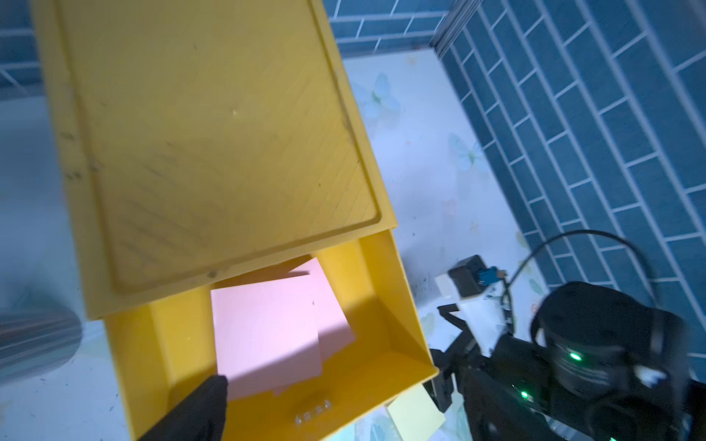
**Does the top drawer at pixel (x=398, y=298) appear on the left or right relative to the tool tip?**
right

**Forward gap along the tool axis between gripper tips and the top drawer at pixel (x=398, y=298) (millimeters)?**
roughly 99mm

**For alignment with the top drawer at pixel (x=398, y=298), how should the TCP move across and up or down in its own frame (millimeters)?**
right 44mm and down 48mm

